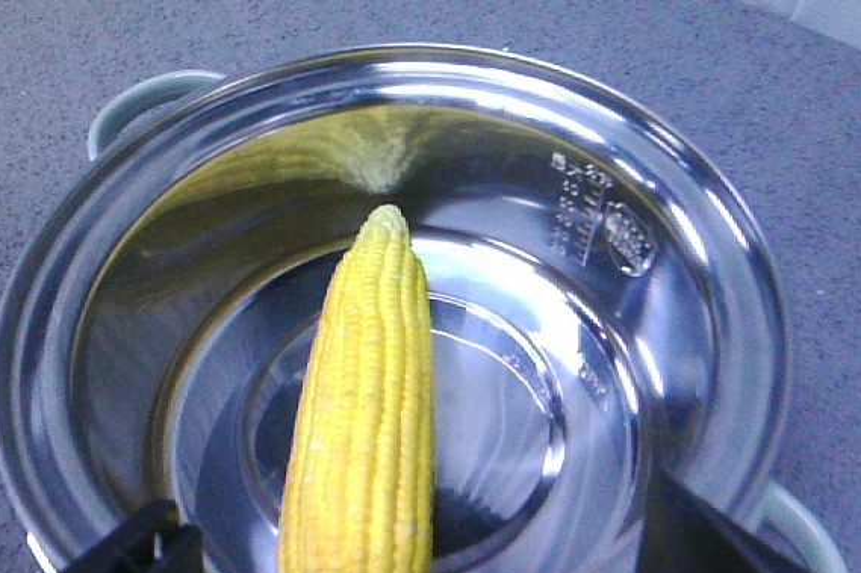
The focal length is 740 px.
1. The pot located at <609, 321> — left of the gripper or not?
No.
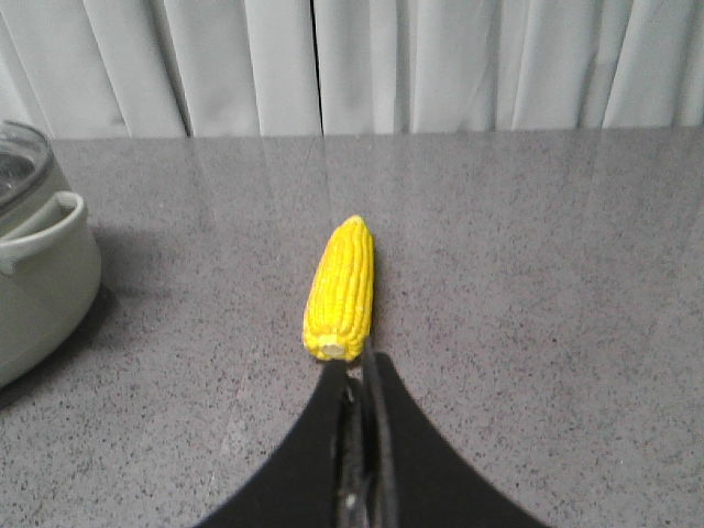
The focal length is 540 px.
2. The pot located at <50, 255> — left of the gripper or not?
Yes.
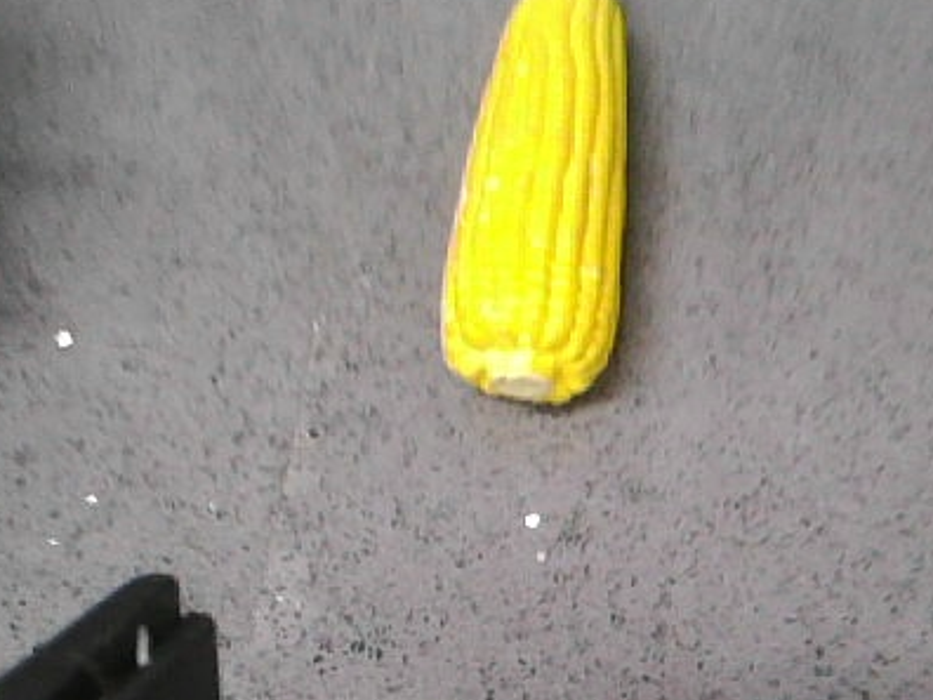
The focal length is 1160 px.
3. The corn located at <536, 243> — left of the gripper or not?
Yes.
